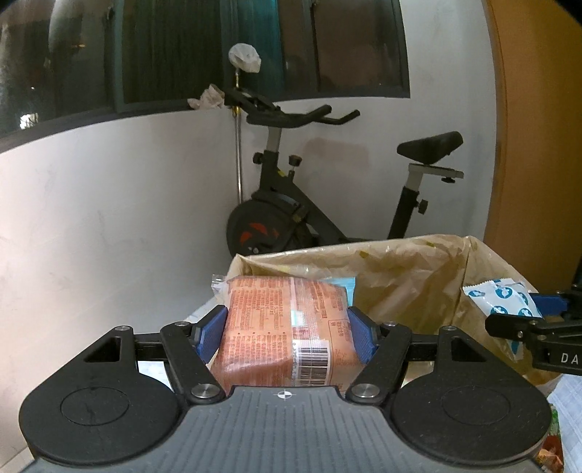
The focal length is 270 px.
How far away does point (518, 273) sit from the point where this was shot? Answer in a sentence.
In camera coordinates, point (518, 273) has a depth of 20.3 centimeters.
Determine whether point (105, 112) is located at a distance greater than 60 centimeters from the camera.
yes
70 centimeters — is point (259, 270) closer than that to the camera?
yes
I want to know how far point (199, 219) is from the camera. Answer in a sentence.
Point (199, 219) appears at a camera distance of 128.2 centimeters.
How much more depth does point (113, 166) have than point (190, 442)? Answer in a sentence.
Point (113, 166) is more remote from the camera than point (190, 442) by 80.5 centimeters.
